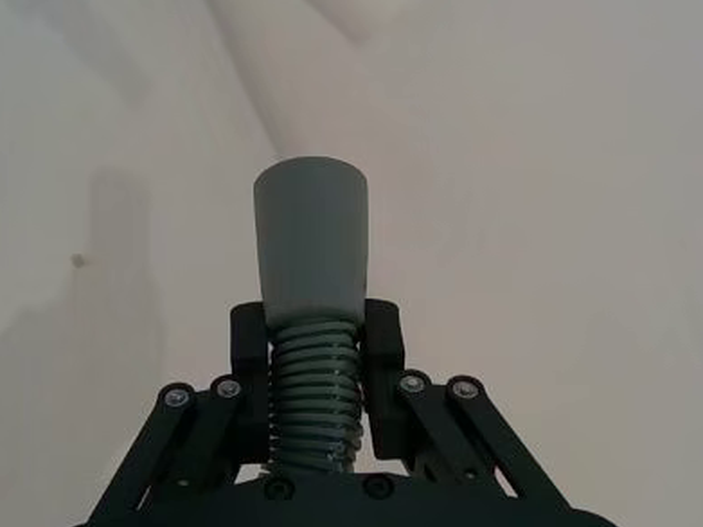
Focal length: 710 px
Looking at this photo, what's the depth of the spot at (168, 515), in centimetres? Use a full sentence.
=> From where the picture was taken, the spot at (168, 515) is about 11.1 centimetres away.
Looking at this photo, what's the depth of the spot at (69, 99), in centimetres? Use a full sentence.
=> From where the picture was taken, the spot at (69, 99) is about 27.0 centimetres away.
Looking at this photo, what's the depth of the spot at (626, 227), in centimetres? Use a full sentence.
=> From where the picture was taken, the spot at (626, 227) is about 36.7 centimetres away.
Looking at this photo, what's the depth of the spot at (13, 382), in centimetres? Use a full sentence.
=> From where the picture was taken, the spot at (13, 382) is about 22.9 centimetres away.
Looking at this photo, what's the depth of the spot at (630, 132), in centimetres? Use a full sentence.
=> From where the picture was taken, the spot at (630, 132) is about 36.4 centimetres away.
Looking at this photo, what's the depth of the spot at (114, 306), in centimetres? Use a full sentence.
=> From where the picture was taken, the spot at (114, 306) is about 26.5 centimetres away.
